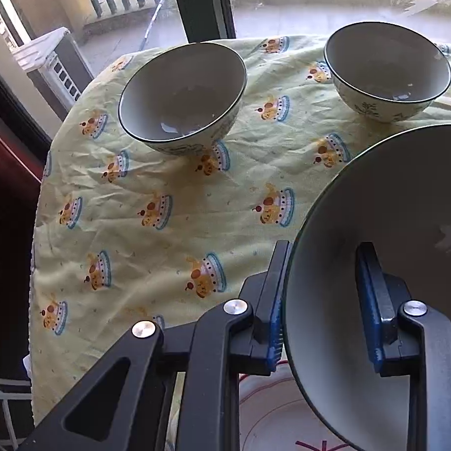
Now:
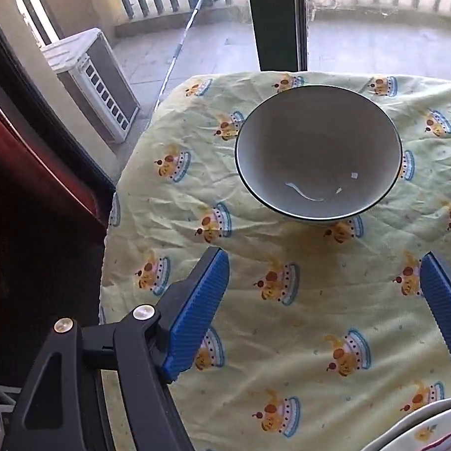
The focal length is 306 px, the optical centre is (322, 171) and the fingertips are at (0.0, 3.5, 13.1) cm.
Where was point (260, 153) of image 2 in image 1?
[143, 104]
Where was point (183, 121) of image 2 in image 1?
[105, 91]
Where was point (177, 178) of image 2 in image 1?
[96, 135]
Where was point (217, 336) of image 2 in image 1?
[107, 258]
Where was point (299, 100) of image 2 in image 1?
[177, 58]
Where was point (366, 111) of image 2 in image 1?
[228, 60]
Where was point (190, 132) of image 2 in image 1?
[110, 98]
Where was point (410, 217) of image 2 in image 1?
[276, 153]
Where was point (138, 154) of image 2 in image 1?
[69, 119]
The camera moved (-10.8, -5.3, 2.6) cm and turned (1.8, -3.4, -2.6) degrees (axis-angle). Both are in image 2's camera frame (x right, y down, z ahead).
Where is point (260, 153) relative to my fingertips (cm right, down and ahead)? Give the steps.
Match in image 1: (143, 104)
Lens distortion: too large to triangulate
Depth by eye ≈ 24.1 cm
Right of the camera = (x - centre x) * depth / focal length = (260 - 322) * 24.1 / 306 = -4.9 cm
Down from the camera = (y - centre y) * depth / focal length = (153 - 171) * 24.1 / 306 = -1.4 cm
From the fingertips = (right, down, depth) - fingertips = (-4.9, -1.4, 24.1) - (0.0, 3.5, 13.1) = (-4.9, -4.9, 11.0) cm
Between the fingers? no
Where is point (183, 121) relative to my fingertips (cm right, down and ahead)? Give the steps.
Match in image 1: (105, 91)
Lens distortion: too large to triangulate
Depth by eye ≈ 31.7 cm
Right of the camera ≈ -15.8 cm
Down from the camera ≈ -5.6 cm
From the fingertips = (right, down, depth) - fingertips = (-15.8, -5.6, 31.7) - (0.0, 3.5, 13.1) = (-15.8, -9.1, 18.6) cm
Between the fingers? no
